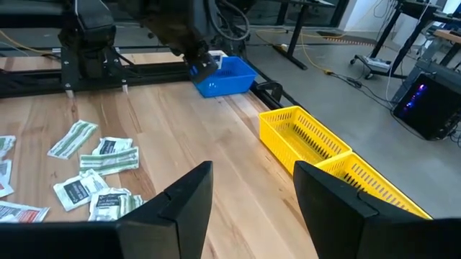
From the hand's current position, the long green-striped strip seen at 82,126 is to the left.
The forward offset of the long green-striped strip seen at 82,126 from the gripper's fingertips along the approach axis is 30.1 centimeters.
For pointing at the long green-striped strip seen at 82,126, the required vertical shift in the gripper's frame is down.
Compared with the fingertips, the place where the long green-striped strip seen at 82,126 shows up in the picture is higher.
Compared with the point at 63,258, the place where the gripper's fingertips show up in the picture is higher.
